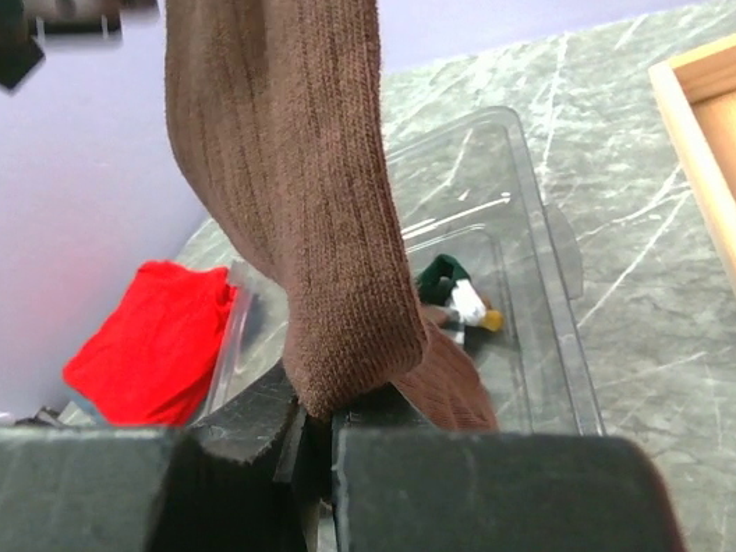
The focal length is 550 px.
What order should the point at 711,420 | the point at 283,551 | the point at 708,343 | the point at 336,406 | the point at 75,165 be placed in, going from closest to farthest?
the point at 283,551
the point at 336,406
the point at 711,420
the point at 708,343
the point at 75,165

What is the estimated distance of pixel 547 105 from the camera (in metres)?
0.64

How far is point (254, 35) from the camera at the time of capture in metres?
0.10

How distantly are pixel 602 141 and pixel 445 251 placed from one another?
19.2 centimetres

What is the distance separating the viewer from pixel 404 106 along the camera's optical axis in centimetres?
81.0

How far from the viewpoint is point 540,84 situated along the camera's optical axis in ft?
2.19

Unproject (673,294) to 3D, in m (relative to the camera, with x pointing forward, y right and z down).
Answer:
(0.414, 0.228, 0.014)

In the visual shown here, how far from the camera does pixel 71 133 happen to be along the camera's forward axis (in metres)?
0.81

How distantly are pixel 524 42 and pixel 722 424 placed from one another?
572 mm

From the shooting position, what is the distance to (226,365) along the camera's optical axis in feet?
1.63

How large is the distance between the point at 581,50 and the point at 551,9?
0.08m

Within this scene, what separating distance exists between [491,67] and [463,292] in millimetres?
427

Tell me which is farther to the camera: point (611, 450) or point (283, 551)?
point (283, 551)

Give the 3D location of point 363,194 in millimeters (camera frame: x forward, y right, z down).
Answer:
(89, -1, -13)

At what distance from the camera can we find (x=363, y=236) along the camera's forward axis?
90 millimetres

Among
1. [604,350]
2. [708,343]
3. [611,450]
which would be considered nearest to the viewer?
[611,450]

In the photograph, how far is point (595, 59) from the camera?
64.0 centimetres

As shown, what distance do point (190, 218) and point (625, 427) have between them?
0.80m

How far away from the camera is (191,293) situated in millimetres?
704

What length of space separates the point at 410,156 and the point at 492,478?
2.311ft

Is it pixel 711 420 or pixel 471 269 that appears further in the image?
pixel 471 269

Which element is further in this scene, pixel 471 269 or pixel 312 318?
pixel 471 269

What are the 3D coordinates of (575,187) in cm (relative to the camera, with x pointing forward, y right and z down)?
(53.3, 20.0, -8.6)
